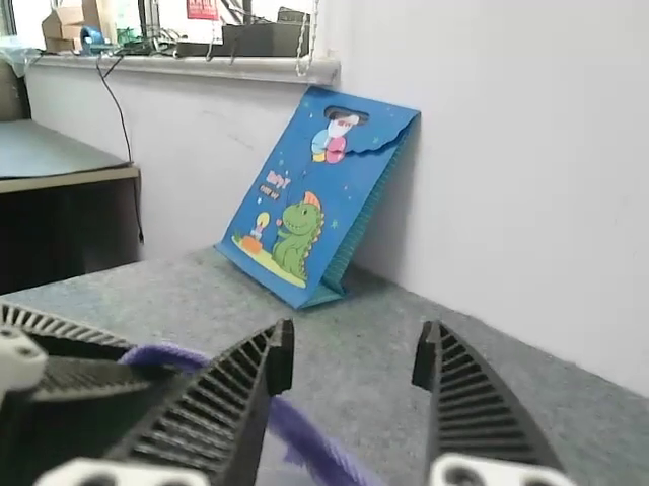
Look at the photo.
Input: nearer the camera? the spot at pixel 109,49 or the blue dinosaur bag at 315,193
Output: The blue dinosaur bag at 315,193
Input: Order the spot at pixel 634,264 and the spot at pixel 288,231 by distance to the camera: which is closest?
Output: The spot at pixel 634,264
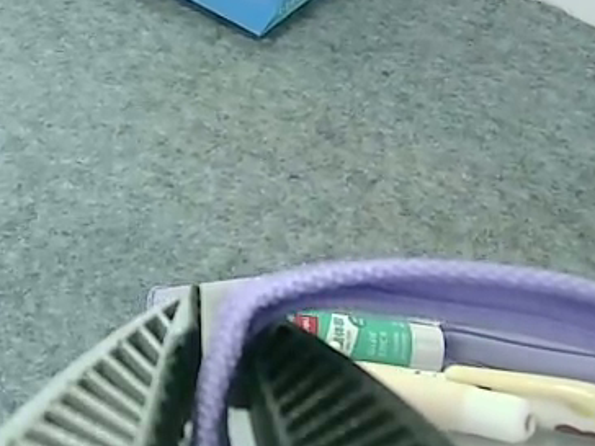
Input: nearer the camera? the spot at pixel 368,440 or the purple fabric zip pouch at 512,288
Output: The spot at pixel 368,440
Input: Order the spot at pixel 31,193 and the spot at pixel 419,95 by distance to the camera: which is closest?
Output: The spot at pixel 31,193
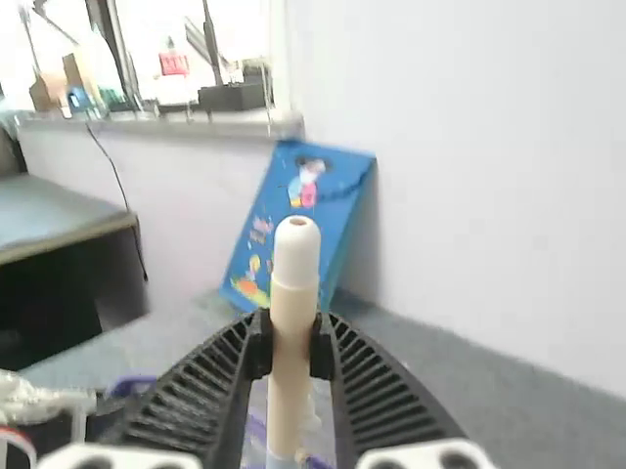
Input: nearer the camera? the cream pen at 294,265 or the spot at pixel 171,329
Output: The cream pen at 294,265
Input: Order the spot at pixel 80,196 and the spot at pixel 121,219 by distance to the camera: which is closest?
Output: The spot at pixel 121,219
